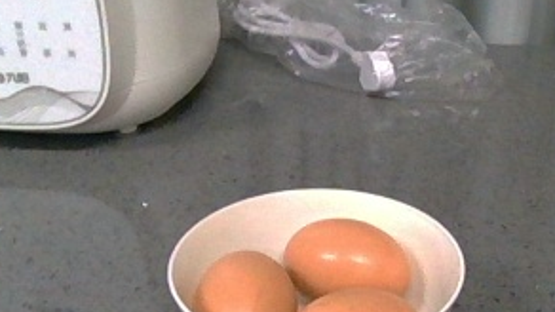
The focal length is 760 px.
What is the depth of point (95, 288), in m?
0.372
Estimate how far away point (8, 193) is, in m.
0.459
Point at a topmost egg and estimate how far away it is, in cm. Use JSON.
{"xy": [339, 253], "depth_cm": 32.8}
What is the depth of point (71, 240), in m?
0.411
